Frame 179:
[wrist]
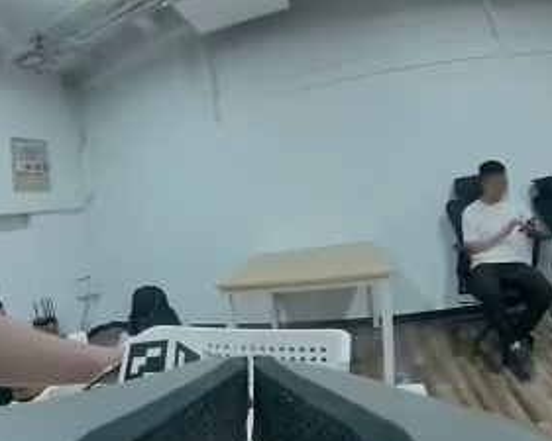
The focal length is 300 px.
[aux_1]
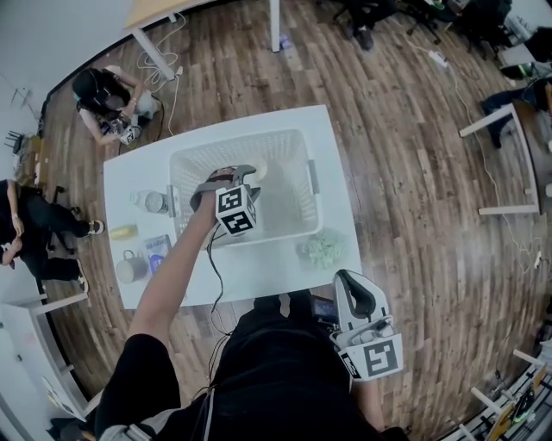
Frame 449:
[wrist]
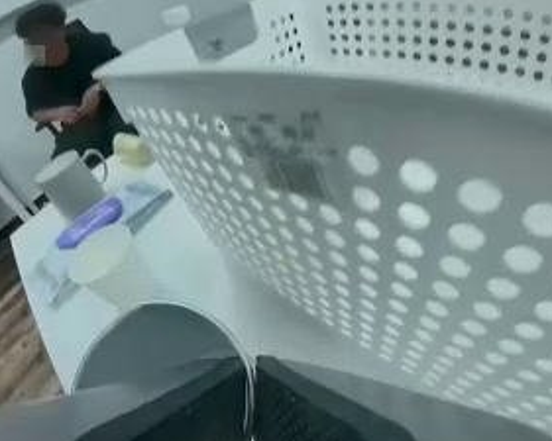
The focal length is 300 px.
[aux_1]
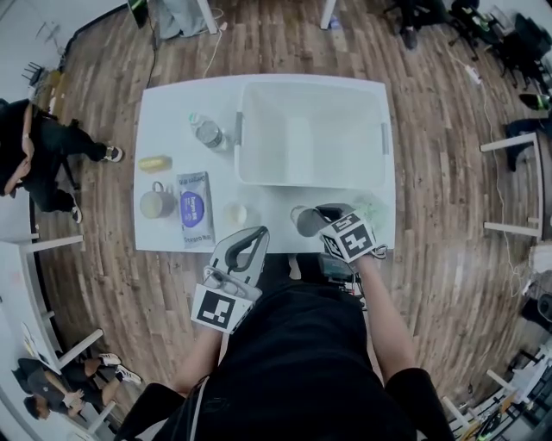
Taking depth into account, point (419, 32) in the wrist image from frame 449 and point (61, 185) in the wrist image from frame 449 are 49 centimeters apart.
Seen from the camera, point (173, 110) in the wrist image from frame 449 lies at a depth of 14 centimeters.
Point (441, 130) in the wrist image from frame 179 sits 222 centimeters from the camera.
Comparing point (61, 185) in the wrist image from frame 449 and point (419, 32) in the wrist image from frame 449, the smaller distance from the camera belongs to point (419, 32) in the wrist image from frame 449.
